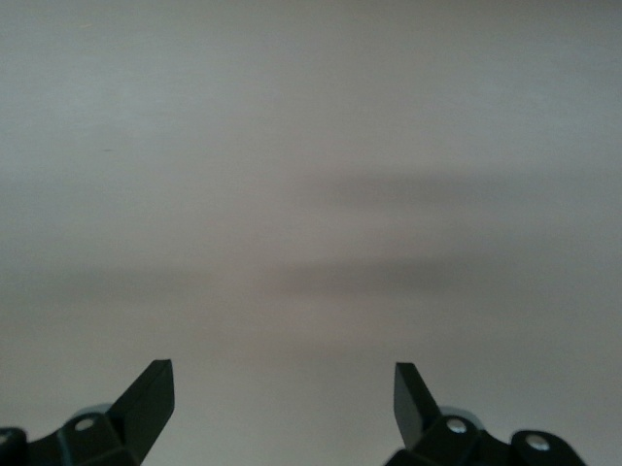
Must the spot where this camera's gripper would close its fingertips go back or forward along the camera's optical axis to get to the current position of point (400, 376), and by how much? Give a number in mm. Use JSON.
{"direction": "back", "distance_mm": 28}

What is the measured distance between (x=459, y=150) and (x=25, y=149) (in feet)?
1.30

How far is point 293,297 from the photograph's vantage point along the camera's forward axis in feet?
1.26

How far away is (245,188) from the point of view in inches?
13.91

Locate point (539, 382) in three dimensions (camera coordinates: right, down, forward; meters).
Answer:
(0.259, 0.170, 0.427)

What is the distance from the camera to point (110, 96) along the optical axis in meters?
0.33

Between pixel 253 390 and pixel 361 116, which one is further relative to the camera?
pixel 253 390

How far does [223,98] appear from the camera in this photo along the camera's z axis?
332 mm

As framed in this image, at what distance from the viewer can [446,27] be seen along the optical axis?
0.33m

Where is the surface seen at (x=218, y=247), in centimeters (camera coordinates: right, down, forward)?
(-9.3, 1.2, 36.7)

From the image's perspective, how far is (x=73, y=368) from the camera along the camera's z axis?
393mm

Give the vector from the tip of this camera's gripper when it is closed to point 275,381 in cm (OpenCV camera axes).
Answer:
(-3.1, 10.0, 24.6)

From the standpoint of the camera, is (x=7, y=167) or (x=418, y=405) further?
(x=7, y=167)

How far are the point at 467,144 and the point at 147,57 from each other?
298 mm

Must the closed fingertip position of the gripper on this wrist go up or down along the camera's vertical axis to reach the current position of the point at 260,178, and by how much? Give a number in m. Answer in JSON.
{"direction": "up", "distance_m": 0.112}

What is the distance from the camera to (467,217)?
0.37m

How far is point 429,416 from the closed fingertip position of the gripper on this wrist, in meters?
0.07

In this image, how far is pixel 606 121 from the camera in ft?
1.16

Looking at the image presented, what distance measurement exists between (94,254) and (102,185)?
69mm

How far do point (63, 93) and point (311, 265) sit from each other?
270 millimetres

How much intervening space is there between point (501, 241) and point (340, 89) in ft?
0.72

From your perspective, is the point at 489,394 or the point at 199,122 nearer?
the point at 199,122

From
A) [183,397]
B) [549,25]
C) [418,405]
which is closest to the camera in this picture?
[418,405]

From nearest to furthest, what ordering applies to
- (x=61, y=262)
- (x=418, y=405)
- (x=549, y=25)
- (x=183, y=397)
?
(x=418, y=405)
(x=549, y=25)
(x=61, y=262)
(x=183, y=397)

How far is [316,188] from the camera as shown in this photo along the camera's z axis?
1.162 feet

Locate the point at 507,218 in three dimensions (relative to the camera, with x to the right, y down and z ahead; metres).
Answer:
(0.194, -0.016, 0.373)

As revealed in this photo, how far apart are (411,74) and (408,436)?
0.989ft
